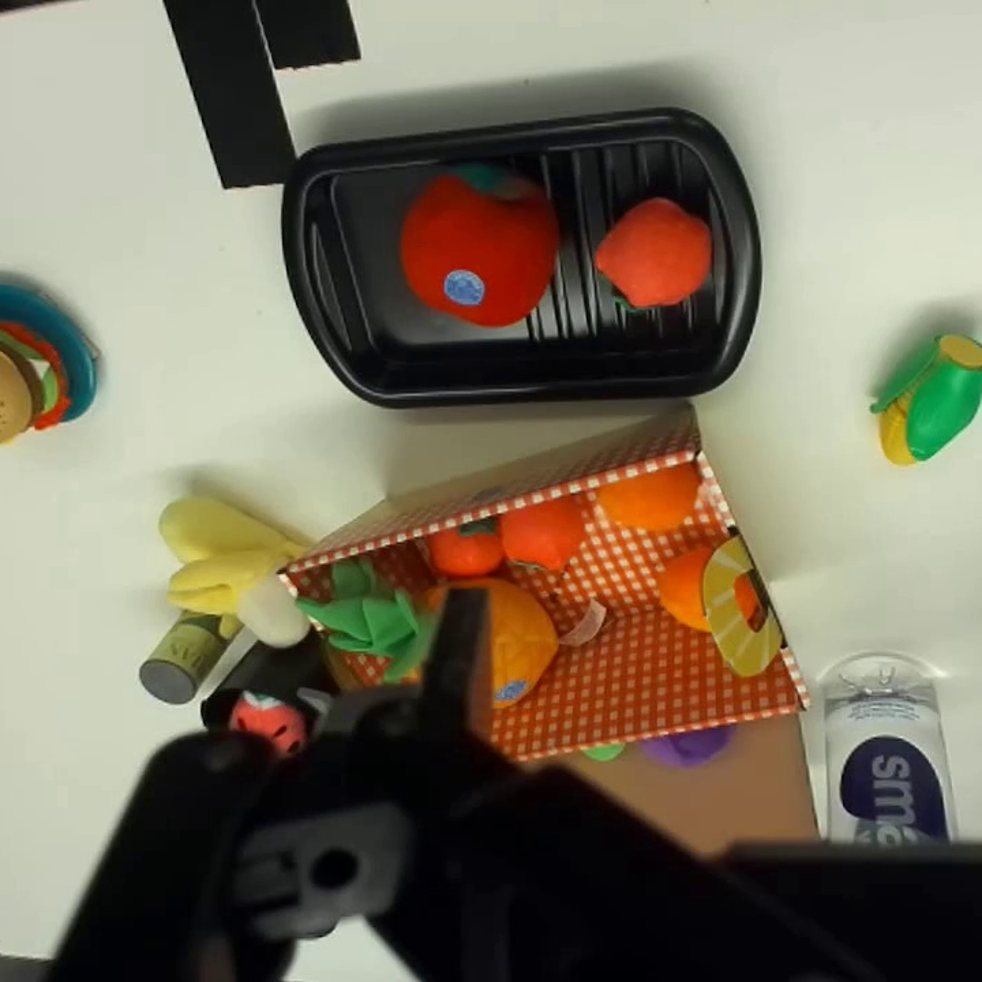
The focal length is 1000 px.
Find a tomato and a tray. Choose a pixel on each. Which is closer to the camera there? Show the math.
Tomato: at (482, 251), depth ≈ 47.8 cm
Tray: at (517, 388), depth ≈ 56.7 cm
Comparison: 47.8 < 56.7
Closer: tomato
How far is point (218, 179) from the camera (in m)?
0.570
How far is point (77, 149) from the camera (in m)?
0.578
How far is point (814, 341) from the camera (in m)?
0.549
